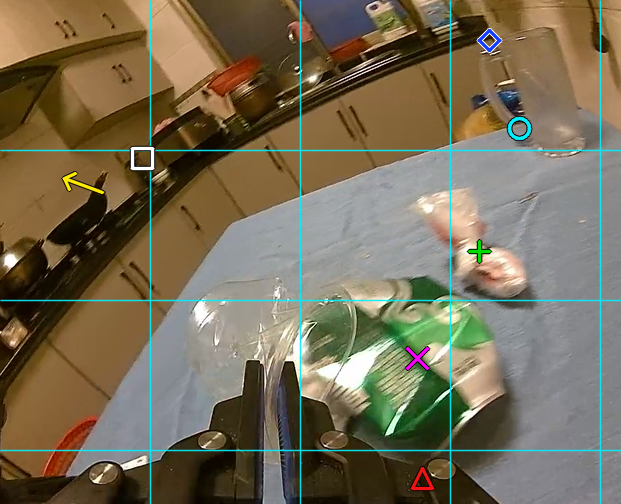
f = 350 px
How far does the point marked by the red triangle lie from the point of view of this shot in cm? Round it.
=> Around 6 cm.
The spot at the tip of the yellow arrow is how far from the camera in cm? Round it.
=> Around 142 cm.
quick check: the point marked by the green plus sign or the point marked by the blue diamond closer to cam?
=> The point marked by the green plus sign.
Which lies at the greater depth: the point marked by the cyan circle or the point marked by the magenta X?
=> The point marked by the cyan circle.
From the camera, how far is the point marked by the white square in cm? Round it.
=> Around 191 cm.
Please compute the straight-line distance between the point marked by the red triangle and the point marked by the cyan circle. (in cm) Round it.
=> Around 54 cm.
